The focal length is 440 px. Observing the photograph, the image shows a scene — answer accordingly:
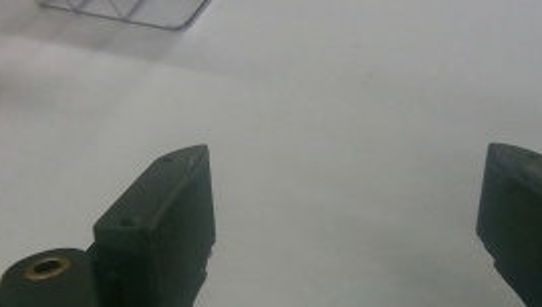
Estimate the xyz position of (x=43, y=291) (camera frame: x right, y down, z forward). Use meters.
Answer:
(-0.032, 0.020, 0.064)

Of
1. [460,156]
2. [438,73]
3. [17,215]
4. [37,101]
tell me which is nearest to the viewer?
[460,156]

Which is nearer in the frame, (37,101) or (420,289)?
(420,289)

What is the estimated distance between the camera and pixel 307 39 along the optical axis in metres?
0.208

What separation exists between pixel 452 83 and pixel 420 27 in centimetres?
3.7

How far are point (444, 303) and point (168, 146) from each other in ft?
0.418

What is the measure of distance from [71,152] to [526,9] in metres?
0.211

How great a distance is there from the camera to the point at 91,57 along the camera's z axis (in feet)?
0.815

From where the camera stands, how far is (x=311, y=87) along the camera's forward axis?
0.621 feet

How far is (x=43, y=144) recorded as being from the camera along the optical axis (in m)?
0.218

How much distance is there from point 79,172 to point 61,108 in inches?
1.88

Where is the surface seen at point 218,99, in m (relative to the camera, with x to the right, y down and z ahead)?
(-0.023, -0.024, 0.201)

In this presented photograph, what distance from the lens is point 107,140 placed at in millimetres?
207

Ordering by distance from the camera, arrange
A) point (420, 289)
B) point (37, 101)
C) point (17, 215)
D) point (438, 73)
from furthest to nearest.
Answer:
point (37, 101)
point (17, 215)
point (438, 73)
point (420, 289)

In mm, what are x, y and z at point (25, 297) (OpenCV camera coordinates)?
(-34, 20, 63)

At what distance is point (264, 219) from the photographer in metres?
0.158

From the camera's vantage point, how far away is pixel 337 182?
15.8cm

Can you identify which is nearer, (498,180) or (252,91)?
(498,180)

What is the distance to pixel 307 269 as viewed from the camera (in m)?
0.143

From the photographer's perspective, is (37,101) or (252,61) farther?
(37,101)

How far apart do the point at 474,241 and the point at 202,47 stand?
0.519 ft

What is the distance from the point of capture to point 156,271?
73 mm

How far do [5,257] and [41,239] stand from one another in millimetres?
16
